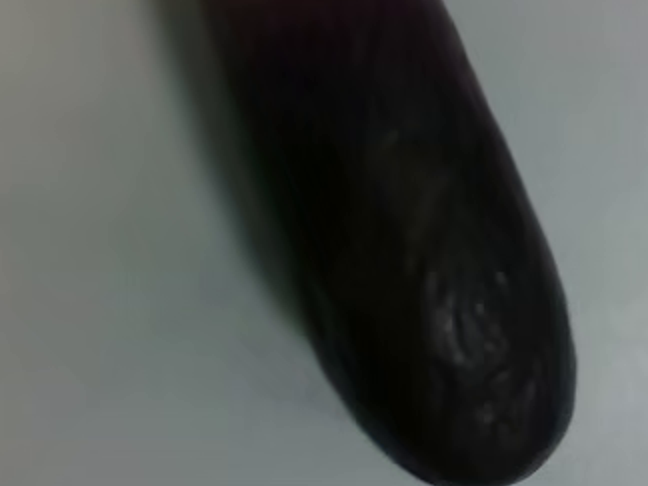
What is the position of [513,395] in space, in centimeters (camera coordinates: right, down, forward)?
(3.0, 2.4, 19.3)

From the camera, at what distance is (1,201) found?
0.205 meters

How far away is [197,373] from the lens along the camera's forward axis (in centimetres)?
22.1

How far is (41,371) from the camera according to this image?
0.708 feet

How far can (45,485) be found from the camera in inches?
8.77

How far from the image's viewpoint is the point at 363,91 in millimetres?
175

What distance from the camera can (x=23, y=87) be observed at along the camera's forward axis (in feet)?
0.654

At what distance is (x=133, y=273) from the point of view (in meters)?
0.213

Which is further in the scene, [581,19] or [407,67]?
[581,19]

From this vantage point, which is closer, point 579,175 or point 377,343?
point 377,343

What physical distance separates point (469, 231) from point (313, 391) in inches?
2.26

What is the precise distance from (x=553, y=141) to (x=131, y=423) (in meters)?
0.092

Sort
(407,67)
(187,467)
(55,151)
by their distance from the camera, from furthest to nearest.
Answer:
1. (187,467)
2. (55,151)
3. (407,67)

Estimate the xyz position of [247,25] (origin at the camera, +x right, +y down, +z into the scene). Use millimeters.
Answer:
(-11, -32, 177)

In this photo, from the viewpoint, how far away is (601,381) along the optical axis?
0.236 metres

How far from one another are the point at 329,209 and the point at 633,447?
9.8 centimetres

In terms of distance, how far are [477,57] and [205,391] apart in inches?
3.04

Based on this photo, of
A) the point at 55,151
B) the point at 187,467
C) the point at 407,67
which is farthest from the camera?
the point at 187,467

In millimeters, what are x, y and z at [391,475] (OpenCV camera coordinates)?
(13, 45, 235)

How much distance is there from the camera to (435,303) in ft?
0.600

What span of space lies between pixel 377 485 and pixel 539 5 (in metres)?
0.095

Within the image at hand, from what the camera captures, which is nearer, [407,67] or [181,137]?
[407,67]

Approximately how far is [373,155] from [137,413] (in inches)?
2.93
